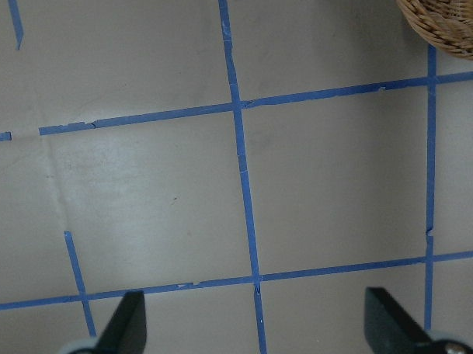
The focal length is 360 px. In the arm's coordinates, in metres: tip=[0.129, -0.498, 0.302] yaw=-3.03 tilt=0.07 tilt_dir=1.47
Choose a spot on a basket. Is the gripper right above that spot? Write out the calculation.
Basket: at (437, 8)
Going straight down, the gripper lands at: (239, 169)
Offset right in the image: about 0.224 m
Offset up in the image: about 0.183 m
Image right, in the arm's axes = (cos(yaw), sin(yaw)) = (cos(-3.03), sin(-3.03)) = (-0.994, -0.111)
Image up, in the arm's axes = (-sin(yaw), cos(yaw)) = (0.111, -0.994)
Move = offset right * image right + offset up * image up = 0.224 * (-0.994, -0.111) + 0.183 * (0.111, -0.994) = (-0.202, -0.207) m
Target = tip + move = (0.129, -0.498) + (-0.202, -0.207) = (-0.073, -0.705) m
Length of the move = sqrt((-0.202)^2 + (-0.207)^2) = 0.289 m
Lined up (within 0.02 m)? 0.289 >= 0.02, so no
